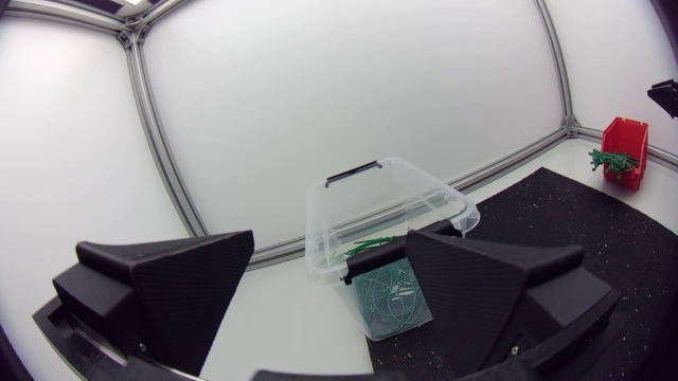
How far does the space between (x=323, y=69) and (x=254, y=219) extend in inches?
16.57

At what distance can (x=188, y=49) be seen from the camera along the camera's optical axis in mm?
488

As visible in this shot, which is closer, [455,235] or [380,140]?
[455,235]

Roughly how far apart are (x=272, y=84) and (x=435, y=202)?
43.9 cm

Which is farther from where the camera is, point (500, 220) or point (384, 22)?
point (384, 22)

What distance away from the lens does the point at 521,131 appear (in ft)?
1.941

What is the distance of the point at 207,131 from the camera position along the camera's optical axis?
21.54 inches

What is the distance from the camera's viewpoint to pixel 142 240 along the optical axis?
38.3cm

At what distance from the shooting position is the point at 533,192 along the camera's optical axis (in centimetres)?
42.1

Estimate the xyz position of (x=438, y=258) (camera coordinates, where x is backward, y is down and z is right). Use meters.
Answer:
(-0.076, 0.031, 0.039)

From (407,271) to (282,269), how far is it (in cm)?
42.4

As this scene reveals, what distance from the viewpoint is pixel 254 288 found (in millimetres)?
512

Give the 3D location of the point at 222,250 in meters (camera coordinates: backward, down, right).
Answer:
(-0.078, 0.028, -0.039)

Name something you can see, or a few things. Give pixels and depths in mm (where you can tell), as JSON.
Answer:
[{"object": "bin", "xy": [360, 201], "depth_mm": 503}, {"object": "curled ties", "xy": [387, 302]}]

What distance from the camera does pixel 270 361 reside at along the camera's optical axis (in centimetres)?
29.4

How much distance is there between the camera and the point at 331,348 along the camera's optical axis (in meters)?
0.297

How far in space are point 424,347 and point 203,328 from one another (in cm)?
30.0

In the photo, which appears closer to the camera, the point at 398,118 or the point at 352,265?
the point at 352,265
